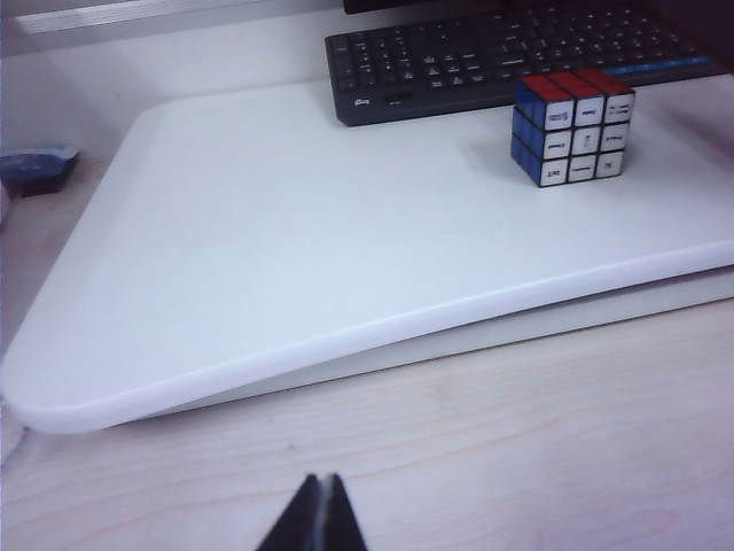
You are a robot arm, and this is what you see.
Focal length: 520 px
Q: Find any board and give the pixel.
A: [286, 251]
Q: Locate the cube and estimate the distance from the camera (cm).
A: [571, 129], 33.3 centimetres
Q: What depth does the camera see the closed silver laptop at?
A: I can't see the closed silver laptop here.
